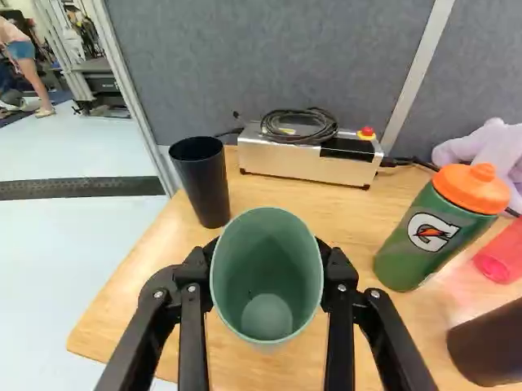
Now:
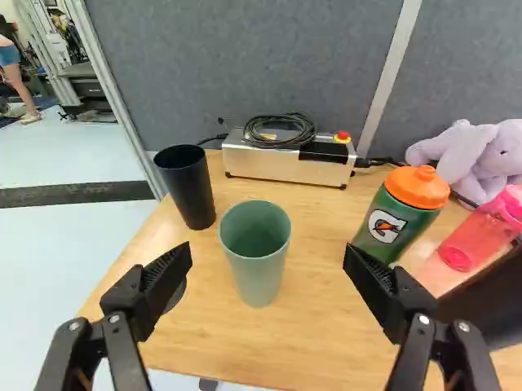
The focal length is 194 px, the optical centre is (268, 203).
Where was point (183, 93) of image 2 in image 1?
[197, 85]
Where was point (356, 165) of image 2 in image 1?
[382, 164]
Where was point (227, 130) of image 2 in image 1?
[242, 124]
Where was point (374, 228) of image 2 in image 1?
[416, 234]
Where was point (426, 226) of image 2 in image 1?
[480, 234]
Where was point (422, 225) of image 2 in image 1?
[477, 232]
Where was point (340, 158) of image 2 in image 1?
[365, 156]
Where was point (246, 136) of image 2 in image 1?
[264, 130]
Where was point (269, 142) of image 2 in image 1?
[288, 137]
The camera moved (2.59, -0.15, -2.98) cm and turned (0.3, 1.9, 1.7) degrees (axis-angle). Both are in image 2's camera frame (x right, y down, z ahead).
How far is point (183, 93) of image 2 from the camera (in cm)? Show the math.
In image 1: (197, 85)
Lens distortion: small
Corrected for the turn = (197, 85) rotated by (-0.3, -1.9, -1.7) degrees = (186, 87)
Parallax in y = 87 - 93 = -6 px, too small to triangulate
Depth: about 62.9 cm
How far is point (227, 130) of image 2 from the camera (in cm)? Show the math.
In image 1: (242, 124)
Lens distortion: small
Corrected for the turn = (242, 124) rotated by (-0.3, -1.9, -1.7) degrees = (233, 126)
Parallax in x = 233 - 227 = 6 px, too small to triangulate
Depth: about 70.1 cm
